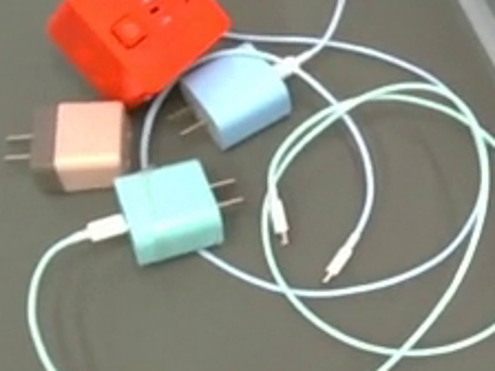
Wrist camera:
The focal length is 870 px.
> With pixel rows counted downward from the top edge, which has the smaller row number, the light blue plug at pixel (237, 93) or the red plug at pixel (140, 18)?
the red plug
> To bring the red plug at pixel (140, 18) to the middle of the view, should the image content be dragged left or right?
right
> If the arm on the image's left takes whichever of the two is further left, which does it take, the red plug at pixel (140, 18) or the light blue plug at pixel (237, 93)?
the red plug
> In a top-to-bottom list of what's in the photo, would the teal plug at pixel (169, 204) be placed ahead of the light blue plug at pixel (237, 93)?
no
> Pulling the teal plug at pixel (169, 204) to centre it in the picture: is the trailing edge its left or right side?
left
